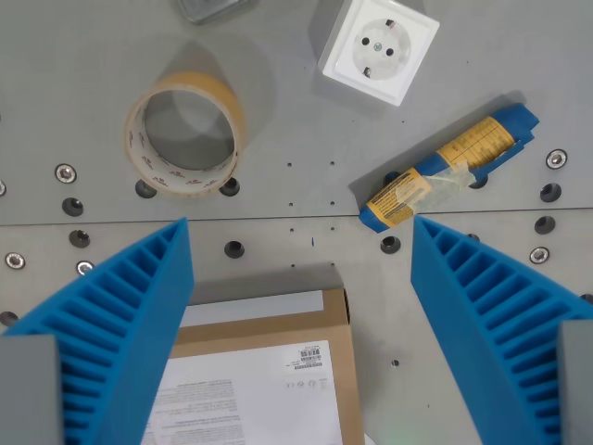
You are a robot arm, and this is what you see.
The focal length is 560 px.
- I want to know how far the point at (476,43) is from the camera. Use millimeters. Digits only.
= 430
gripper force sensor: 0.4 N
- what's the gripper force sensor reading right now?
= the gripper force sensor reads 0.4 N.
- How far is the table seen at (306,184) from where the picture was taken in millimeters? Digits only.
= 478
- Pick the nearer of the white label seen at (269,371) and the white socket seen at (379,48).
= white socket
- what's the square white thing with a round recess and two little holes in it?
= a power socket
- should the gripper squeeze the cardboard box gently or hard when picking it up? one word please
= gently
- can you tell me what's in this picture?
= a grey metal surface with holes and bolts, holding a roll of tape, a white power socket, a blue and yellow package and a cardboard box with white paper on it, with blue gripper fingers at the sides.
